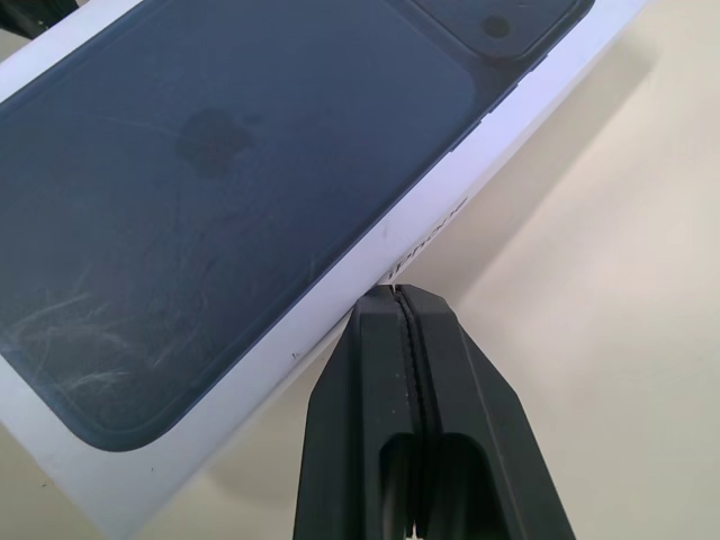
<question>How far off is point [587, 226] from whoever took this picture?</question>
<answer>13 centimetres from the camera.</answer>
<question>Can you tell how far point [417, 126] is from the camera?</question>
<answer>About 10 centimetres.</answer>
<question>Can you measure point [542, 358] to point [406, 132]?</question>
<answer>7 centimetres or so.</answer>
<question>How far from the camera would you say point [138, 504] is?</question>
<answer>The camera is 8 centimetres from point [138, 504].</answer>
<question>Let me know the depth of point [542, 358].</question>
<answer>12 centimetres.</answer>
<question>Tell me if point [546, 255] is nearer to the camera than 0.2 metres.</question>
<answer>Yes</answer>
